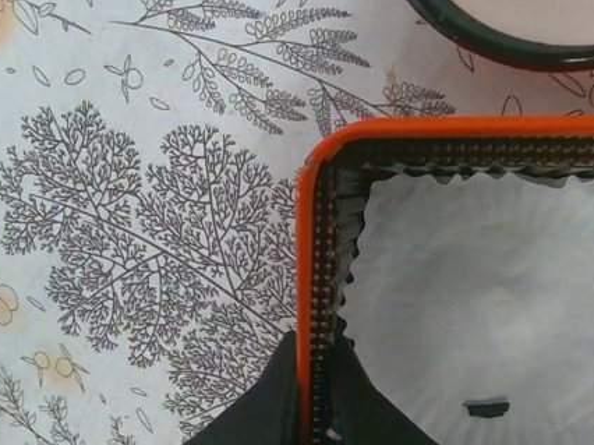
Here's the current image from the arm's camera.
* **remaining TCP advance to the tray at (552, 0):** 0.056 m
* **left or right from the gripper to the tray at (552, 0):** Right
